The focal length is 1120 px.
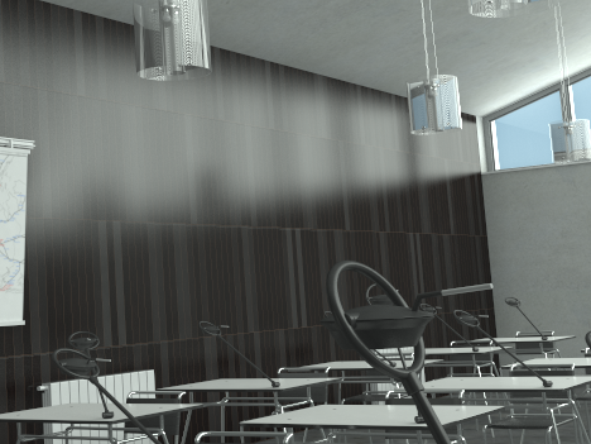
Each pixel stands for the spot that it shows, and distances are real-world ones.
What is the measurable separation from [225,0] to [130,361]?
2.79 metres

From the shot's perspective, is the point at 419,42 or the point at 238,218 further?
the point at 419,42

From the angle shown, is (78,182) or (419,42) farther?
(419,42)

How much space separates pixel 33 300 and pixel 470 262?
23.4ft

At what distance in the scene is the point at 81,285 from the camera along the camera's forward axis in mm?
7573

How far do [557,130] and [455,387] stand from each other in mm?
4947

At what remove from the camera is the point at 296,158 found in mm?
10140

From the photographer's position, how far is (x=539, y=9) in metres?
4.54

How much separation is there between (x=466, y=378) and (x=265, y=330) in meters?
3.32

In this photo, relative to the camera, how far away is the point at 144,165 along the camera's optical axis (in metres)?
8.28

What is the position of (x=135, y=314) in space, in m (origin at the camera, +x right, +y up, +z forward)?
(-1.15, -0.66, 8.03)

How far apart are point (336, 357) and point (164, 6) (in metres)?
5.79

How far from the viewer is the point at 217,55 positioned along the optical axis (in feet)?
30.4

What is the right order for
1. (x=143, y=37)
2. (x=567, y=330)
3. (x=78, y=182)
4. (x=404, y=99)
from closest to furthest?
(x=143, y=37) → (x=78, y=182) → (x=404, y=99) → (x=567, y=330)

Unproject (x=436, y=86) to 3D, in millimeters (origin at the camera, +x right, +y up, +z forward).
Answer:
(958, 923, 7643)

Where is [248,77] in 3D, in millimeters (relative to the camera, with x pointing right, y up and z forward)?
(-410, 1244, 9614)

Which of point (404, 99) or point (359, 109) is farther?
point (404, 99)

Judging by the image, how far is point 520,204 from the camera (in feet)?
44.5

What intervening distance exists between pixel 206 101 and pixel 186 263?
1.37 metres

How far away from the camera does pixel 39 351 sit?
23.6 ft

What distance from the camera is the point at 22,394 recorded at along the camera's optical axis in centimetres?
704

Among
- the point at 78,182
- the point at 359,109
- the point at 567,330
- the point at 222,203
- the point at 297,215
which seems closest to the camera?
the point at 78,182

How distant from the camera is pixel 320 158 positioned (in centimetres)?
1051
